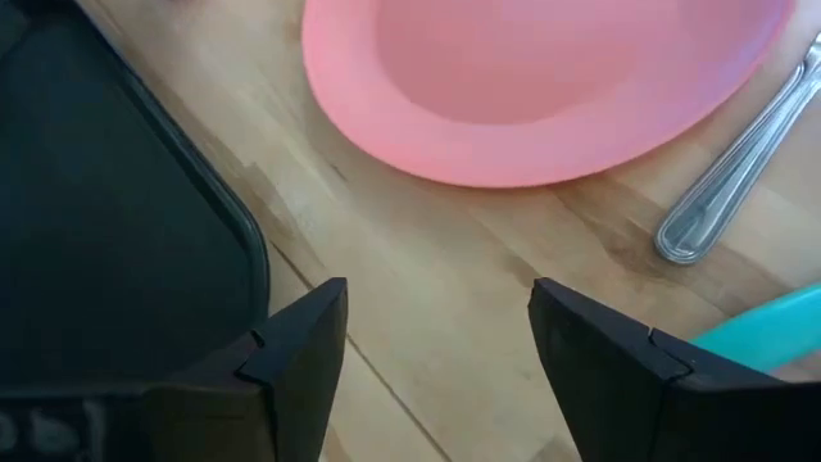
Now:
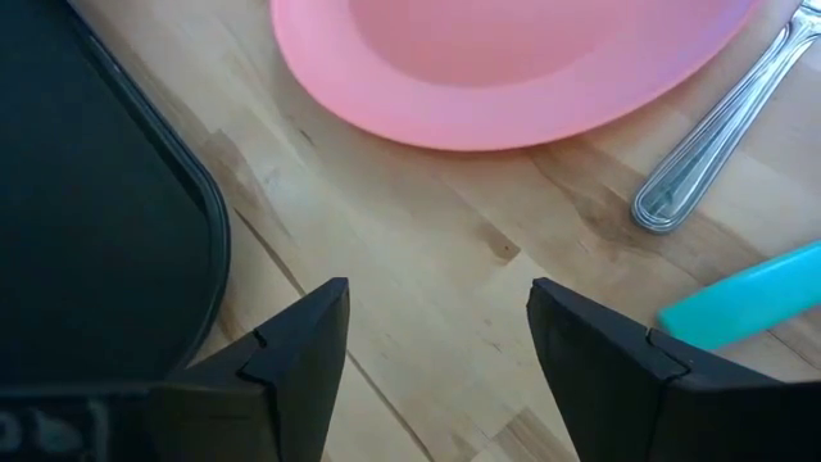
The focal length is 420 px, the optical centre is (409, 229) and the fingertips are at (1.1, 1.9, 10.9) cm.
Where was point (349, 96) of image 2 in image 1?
[379, 134]
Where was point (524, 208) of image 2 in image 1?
[549, 240]
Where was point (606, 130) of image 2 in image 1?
[628, 165]
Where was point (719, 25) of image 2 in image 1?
[735, 64]
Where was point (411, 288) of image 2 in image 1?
[437, 314]
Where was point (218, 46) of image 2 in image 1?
[250, 84]
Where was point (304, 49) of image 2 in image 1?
[335, 89]
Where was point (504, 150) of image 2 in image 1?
[530, 187]
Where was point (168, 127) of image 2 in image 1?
[205, 161]
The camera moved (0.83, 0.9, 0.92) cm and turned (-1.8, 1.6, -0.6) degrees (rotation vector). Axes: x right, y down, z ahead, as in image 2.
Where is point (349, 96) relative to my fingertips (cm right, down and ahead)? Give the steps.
Same point in image 1: (379, 134)
Lens distortion: small
Without the rotation = (379, 134) rotated by (1.8, -1.6, 0.6) degrees = (368, 119)
Parallax in y = 119 - 96 = 23 px
Pixels from centre = 119 - 229 = -110 px
Depth = (focal length · move down - pixels from centre · move ahead) / parallax = (420 · 0.9 - (-110) · 0.92) / 23 = (378 - (-101.2)) / 23 = 479.2 / 23 = 20.8 cm
Right of the camera = (x - centre x) · depth / focal length = (349 - 409) · 20.8 / 420 = -3.0 cm
Down from the camera = (y - centre y) · depth / focal length = (96 - 229) · 20.8 / 420 = -6.6 cm
Offset = (right, down, depth) - fingertips = (-3.0, -6.6, 20.8) - (1.1, 1.9, 10.9) = (-4.1, -8.5, 9.9) cm
Between the fingers? no
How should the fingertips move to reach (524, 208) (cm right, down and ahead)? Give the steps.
Same point in image 1: (549, 240)
Lens distortion: small
Without the rotation = (549, 240) rotated by (1.8, -1.6, 0.6) degrees = (536, 228)
Parallax in y = 228 - 208 = 20 px
Pixels from centre = 228 - 229 = -1 px
Depth = (focal length · move down - pixels from centre · move ahead) / parallax = (420 · 0.9 - (-1) · 0.92) / 20 = (378 - (-0.92)) / 20 = 378.92 / 20 = 18.9 cm
Right of the camera = (x - centre x) · depth / focal length = (524 - 409) · 18.9 / 420 = 5.2 cm
Down from the camera = (y - centre y) · depth / focal length = (208 - 229) · 18.9 / 420 = -0.9 cm
Offset = (right, down, depth) - fingertips = (5.2, -0.9, 18.9) - (1.1, 1.9, 10.9) = (4.1, -2.8, 8.0) cm
Between the fingers? no
